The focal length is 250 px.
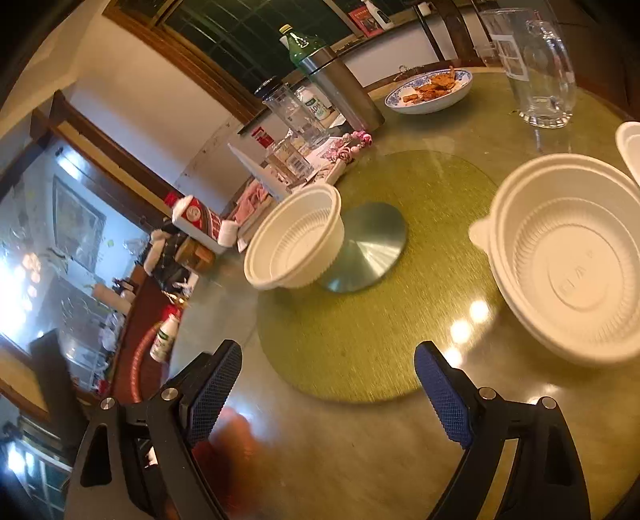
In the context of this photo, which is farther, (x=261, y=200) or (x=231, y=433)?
(x=261, y=200)

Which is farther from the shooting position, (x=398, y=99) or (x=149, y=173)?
(x=149, y=173)

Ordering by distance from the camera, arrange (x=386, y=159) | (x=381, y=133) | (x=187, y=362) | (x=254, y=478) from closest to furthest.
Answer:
(x=254, y=478) < (x=386, y=159) < (x=381, y=133) < (x=187, y=362)

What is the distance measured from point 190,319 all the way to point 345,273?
0.44m

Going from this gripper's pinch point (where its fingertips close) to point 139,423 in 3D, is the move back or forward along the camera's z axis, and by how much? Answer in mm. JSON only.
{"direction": "back", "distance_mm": 74}

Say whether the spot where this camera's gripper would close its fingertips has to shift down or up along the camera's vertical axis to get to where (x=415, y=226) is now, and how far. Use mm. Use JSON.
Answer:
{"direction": "up", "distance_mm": 86}

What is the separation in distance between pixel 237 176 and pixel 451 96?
5.617 feet

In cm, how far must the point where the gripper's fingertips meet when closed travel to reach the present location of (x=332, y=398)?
10.1

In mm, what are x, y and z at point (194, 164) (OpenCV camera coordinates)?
(-1022, -857, 1558)

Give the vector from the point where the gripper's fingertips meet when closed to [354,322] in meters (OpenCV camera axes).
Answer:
(0.025, 0.007, 0.096)

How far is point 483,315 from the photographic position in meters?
0.16

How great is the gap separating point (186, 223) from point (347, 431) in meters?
0.48

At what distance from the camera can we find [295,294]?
298mm

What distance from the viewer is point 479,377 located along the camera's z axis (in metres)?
0.15

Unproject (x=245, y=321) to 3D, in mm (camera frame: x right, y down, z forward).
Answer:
(-131, 74, 375)

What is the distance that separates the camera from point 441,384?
8.1 centimetres

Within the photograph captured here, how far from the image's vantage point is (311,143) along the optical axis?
51.5 centimetres

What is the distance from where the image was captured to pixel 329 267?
277 mm

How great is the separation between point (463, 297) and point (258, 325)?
250mm

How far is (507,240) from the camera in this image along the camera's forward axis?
0.403 ft

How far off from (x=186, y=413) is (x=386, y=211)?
0.862 feet

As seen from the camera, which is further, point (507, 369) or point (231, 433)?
point (231, 433)

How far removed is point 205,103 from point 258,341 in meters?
1.66

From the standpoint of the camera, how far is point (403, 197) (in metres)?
0.27

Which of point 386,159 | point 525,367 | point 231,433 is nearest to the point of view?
point 525,367

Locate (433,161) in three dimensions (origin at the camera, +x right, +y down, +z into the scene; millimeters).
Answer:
(133, -142, 265)

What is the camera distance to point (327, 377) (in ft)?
0.70
